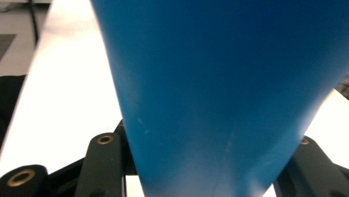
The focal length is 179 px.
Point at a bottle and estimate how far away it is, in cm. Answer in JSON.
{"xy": [222, 74], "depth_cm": 3.9}
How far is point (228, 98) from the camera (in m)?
0.043
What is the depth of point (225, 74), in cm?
3.9
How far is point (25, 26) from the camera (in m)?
1.439
